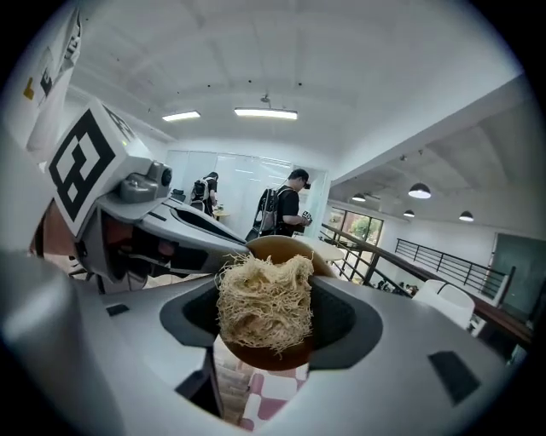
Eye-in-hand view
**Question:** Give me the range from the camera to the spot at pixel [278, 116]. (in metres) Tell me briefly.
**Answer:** The z-distance from the camera to the spot at pixel [278, 116] is 2.053m.

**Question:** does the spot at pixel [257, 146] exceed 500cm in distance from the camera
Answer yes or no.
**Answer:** No.

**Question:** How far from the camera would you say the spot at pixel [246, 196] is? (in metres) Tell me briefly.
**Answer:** In this image, the depth of the spot at pixel [246, 196] is roughly 3.494m.

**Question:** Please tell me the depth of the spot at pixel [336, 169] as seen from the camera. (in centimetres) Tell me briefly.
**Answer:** The spot at pixel [336, 169] sits 299.3cm from the camera.

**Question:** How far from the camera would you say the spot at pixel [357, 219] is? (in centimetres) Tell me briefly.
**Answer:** The spot at pixel [357, 219] has a depth from the camera of 635.1cm.

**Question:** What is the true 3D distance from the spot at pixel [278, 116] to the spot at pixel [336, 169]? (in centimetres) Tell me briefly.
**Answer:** As the crow flies, the spot at pixel [278, 116] to the spot at pixel [336, 169] is 191.8cm.

